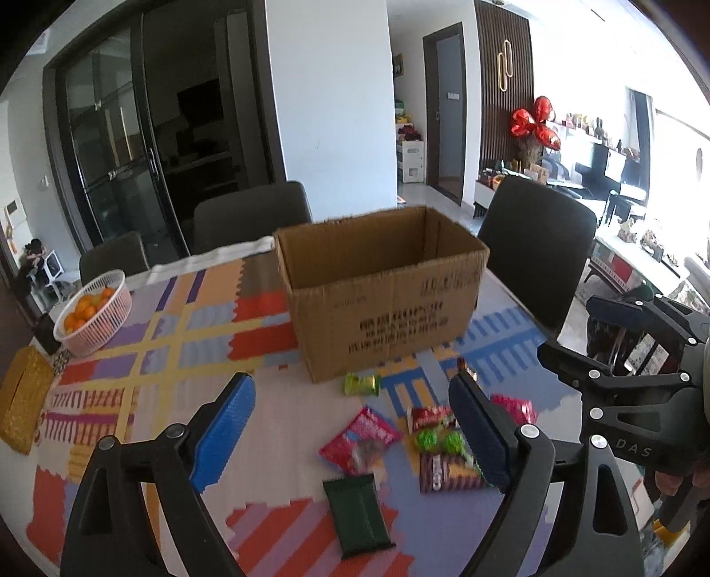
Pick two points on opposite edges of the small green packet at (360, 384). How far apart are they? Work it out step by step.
Real size ≈ 4.6 cm
Endpoints: (343, 384), (380, 386)
Size in the image = √((380 - 343)² + (386 - 384)²) = 37 px
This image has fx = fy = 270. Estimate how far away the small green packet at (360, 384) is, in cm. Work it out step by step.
Distance = focal length · real size / size in the image = 270 · 4.6 / 37 = 33.6 cm
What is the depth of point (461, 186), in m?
2.563
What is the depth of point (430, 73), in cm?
239.7
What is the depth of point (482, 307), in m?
0.424
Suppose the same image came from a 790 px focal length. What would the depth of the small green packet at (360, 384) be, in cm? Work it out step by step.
Distance = focal length · real size / size in the image = 790 · 4.6 / 37 = 98.2 cm
